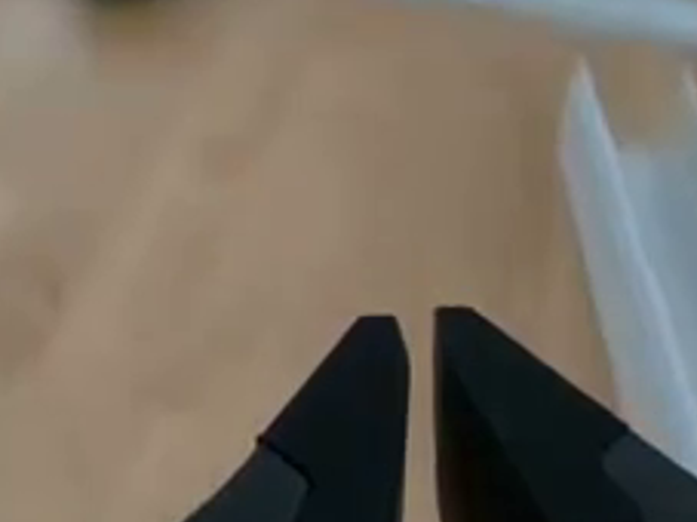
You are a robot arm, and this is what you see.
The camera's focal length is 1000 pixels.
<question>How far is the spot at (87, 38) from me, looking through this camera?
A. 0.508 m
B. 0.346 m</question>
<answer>A.</answer>
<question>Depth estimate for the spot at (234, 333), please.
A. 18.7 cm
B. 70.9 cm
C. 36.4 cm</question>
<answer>C.</answer>
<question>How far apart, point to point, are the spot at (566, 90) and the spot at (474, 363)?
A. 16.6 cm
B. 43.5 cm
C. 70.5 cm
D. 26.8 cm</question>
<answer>B.</answer>
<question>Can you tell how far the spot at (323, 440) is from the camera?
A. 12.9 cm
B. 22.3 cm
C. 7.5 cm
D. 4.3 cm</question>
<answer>C.</answer>
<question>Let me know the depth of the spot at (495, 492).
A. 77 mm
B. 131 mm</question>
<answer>A.</answer>
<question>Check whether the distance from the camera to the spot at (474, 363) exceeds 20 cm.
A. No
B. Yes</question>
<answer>A.</answer>
